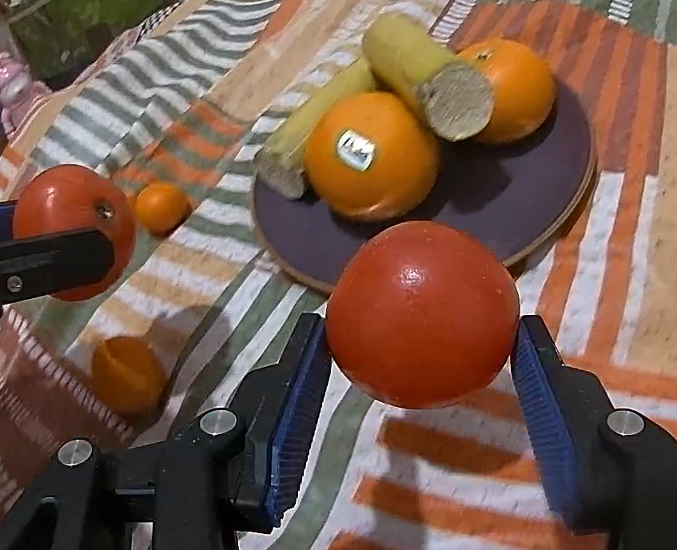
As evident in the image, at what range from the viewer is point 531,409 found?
93 mm

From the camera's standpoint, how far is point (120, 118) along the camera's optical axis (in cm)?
39.5

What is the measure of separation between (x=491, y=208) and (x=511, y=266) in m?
0.039

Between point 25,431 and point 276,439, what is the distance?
0.231 meters

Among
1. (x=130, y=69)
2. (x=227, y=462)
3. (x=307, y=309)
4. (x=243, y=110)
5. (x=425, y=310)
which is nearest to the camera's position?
(x=227, y=462)

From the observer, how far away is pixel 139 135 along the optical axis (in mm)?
374

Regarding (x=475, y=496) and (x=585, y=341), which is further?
(x=585, y=341)

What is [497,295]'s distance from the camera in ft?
0.337

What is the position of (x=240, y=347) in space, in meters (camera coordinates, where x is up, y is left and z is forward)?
(-0.034, 0.047, 0.229)

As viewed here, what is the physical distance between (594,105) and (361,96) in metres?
0.143

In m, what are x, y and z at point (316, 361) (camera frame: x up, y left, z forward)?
(-0.019, 0.005, 0.107)

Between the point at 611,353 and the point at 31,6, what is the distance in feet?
5.643

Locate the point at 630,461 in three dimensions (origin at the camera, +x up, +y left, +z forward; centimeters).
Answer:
(-3.1, -4.3, 6.3)

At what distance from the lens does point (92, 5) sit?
1210 mm

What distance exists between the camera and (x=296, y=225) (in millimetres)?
265

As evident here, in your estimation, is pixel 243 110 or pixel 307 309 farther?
pixel 243 110

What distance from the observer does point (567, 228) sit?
21.0cm

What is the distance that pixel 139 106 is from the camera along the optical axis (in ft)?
1.334

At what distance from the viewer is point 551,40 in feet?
1.015

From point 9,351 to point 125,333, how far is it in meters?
0.102

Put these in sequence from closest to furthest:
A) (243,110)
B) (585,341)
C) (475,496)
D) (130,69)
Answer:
(475,496), (585,341), (243,110), (130,69)

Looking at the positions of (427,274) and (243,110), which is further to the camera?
(243,110)

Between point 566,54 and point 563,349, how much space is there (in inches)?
9.17
